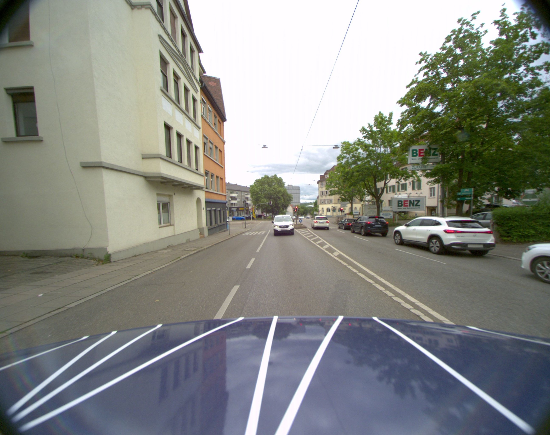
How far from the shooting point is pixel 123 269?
690cm

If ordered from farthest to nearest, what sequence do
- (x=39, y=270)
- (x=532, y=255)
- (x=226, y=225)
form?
(x=226, y=225)
(x=39, y=270)
(x=532, y=255)

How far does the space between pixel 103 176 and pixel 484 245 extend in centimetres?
1450

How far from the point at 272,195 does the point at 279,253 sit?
63344 millimetres

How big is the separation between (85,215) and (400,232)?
46.7ft

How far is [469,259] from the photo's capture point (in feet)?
25.6

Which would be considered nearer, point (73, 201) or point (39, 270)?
point (39, 270)

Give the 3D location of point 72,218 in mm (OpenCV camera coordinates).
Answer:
(-7540, -48, 7144)

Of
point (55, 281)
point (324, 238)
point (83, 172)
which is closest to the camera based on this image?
point (55, 281)

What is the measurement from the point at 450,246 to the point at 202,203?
52.5 feet

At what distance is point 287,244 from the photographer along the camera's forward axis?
39.3 ft

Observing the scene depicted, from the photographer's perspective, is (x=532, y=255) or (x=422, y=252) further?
(x=422, y=252)

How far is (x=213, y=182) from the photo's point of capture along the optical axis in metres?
20.4

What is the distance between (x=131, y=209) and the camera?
27.8 feet

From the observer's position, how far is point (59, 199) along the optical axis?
23.3 ft

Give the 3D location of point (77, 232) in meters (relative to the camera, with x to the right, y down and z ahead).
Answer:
(-7.37, 0.49, 7.18)

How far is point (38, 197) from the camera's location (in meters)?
7.10

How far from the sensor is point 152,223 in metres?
9.87

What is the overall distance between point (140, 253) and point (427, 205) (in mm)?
33487

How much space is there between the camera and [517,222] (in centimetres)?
927

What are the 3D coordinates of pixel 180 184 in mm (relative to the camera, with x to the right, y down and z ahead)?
(-5502, -2011, 11136)

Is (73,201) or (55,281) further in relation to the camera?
(73,201)

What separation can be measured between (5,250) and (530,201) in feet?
74.1
